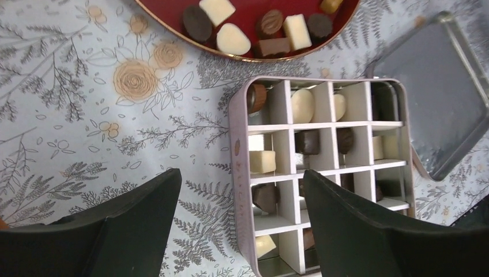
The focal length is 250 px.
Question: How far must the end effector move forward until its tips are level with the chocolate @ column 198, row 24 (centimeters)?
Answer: About 15.5 centimeters.

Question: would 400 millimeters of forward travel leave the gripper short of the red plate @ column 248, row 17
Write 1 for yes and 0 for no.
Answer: 0

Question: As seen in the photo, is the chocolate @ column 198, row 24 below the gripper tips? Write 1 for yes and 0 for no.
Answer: 0.

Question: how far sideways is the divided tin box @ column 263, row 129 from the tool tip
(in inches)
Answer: 0.7 inches right.

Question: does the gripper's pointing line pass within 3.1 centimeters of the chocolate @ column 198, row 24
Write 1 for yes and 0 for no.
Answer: 0

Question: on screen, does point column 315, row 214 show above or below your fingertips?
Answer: Below.

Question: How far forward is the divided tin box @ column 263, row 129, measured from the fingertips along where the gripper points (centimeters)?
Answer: About 6.5 centimeters.

